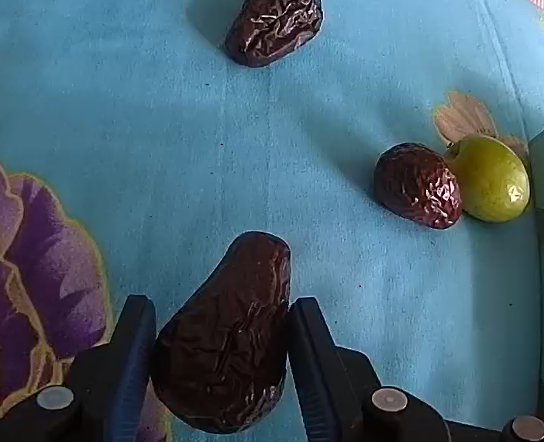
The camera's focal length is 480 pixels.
Q1. Which is nearer to us in this shot, the spot at pixel (377, 141) or the date @ (224, 343)?
A1. The date @ (224, 343) is closer to the camera.

Q2. How far back from the lens is the spot at pixel (153, 416)? Roughly is fine.
A2. Looks like 138 mm.

Q3. How far away from the viewer does the spot at pixel (525, 80) sit? Roughly is fine.
A3. Roughly 310 mm from the viewpoint.

Q4. Say how far the spot at pixel (153, 416) is from the spot at pixel (377, 141). Roughly is fine.
A4. Roughly 158 mm.

Q5. I need the actual distance from the spot at pixel (105, 6) to the spot at pixel (12, 36), not the on-screen one. Roughly is fine.
A5. 46 mm

Q6. Which of the spot at pixel (232, 53) or the spot at pixel (12, 36) is the shorter distance from the camera?
A6. Going with the spot at pixel (12, 36).

